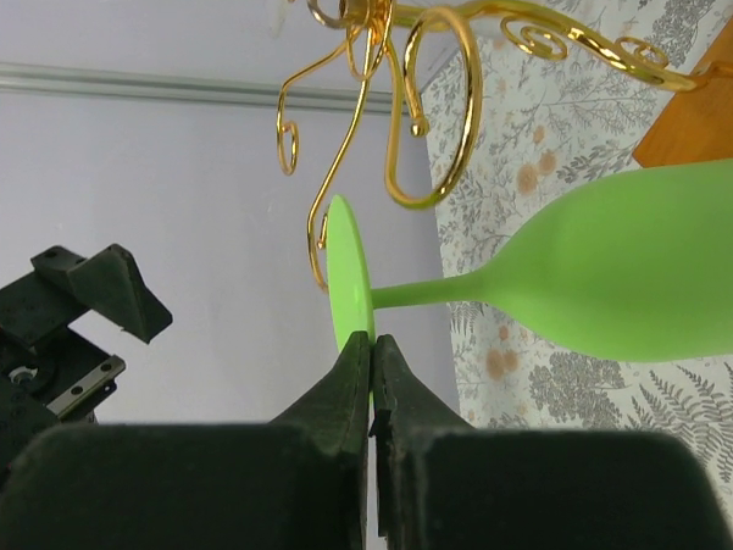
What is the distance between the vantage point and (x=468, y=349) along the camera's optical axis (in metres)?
0.752

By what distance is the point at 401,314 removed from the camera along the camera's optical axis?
844mm

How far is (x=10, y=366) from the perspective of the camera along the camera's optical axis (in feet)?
0.933

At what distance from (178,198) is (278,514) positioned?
0.793 m

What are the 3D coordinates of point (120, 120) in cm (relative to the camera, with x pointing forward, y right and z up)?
(74.5, -38.0, 23.9)

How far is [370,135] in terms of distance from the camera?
882 millimetres

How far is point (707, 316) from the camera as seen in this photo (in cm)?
15.9

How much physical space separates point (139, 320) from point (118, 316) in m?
0.019

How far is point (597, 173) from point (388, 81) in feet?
1.509

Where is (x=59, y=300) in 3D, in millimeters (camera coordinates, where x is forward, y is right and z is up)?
(306, -197, -16)

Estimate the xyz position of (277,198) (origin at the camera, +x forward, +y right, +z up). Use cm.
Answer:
(80.9, -14.9, 12.9)

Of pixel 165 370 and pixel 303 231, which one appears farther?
pixel 303 231

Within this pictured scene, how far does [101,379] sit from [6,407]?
4.6 centimetres

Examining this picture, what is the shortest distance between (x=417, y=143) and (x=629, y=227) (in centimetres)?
77.6

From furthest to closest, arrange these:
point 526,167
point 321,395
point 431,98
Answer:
point 431,98 > point 526,167 > point 321,395

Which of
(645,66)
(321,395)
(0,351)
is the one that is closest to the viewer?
(321,395)

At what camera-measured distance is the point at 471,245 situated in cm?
72.8

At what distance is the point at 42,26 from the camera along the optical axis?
615 millimetres

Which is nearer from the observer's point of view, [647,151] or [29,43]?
[647,151]

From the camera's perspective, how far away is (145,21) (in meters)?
0.625

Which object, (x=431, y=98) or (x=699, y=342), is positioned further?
(x=431, y=98)

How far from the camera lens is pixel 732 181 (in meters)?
0.171

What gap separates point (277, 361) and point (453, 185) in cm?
68.4
